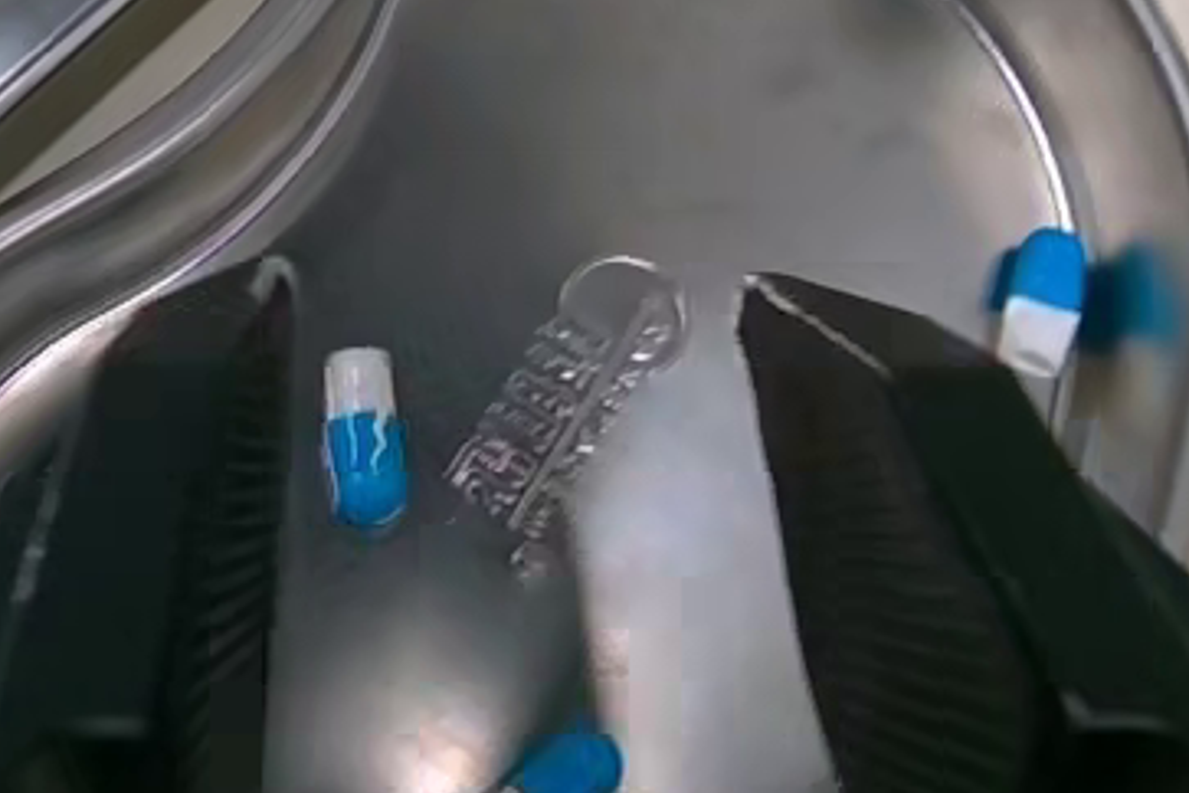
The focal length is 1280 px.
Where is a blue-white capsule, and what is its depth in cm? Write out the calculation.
Pixel: (361, 434)
Opposite edges: (365, 348), (365, 529)
Apparent size = 529 - 348 = 181 px
Actual size ≈ 2.1 cm
Distance from the camera = focal length · actual size / apparent size = 1280 · 2.1 / 181 = 14.9 cm
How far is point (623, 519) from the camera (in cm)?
14.9
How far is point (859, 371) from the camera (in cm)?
8.2
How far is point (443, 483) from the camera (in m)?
0.147
